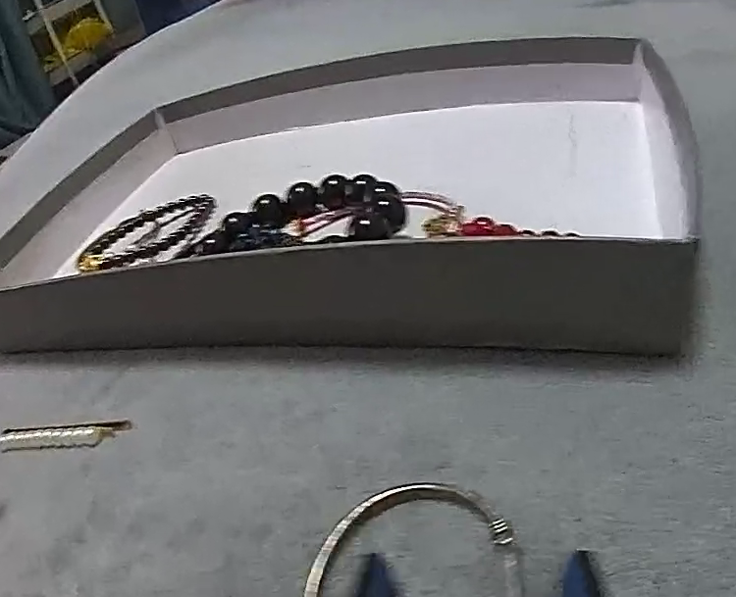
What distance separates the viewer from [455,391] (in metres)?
0.154

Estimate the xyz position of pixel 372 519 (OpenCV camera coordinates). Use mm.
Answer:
(0, 49, 129)

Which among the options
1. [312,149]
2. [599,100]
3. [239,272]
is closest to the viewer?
[239,272]

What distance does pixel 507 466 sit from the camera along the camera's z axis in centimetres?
13.1

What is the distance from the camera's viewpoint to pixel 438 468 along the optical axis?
136 mm

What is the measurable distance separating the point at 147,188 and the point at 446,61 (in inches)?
7.27

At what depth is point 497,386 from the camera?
5.96 inches

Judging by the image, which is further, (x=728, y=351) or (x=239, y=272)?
(x=239, y=272)

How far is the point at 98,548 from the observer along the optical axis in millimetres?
142

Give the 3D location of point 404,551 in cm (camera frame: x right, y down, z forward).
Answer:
(0.7, 5.3, 12.0)

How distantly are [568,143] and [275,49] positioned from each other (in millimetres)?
458

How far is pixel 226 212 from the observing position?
0.281 metres

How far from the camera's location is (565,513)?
0.117 m

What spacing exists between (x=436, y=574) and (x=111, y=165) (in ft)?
1.028

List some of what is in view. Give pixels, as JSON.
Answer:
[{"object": "thin silver bangle", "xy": [419, 584]}]

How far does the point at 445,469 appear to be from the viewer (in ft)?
0.442

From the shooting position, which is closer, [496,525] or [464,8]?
[496,525]

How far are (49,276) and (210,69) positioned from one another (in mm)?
407
